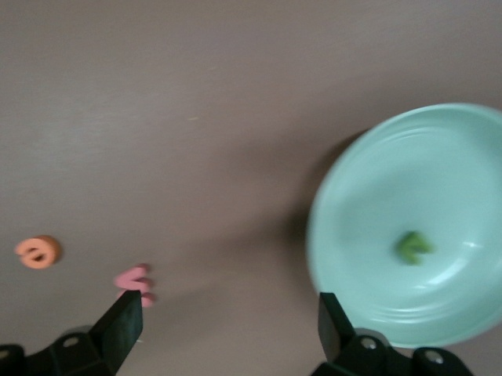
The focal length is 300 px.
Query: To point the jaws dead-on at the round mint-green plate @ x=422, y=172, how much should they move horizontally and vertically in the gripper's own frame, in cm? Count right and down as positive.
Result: (14.8, -6.3)
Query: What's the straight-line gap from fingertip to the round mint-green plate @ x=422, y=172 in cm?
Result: 18.2
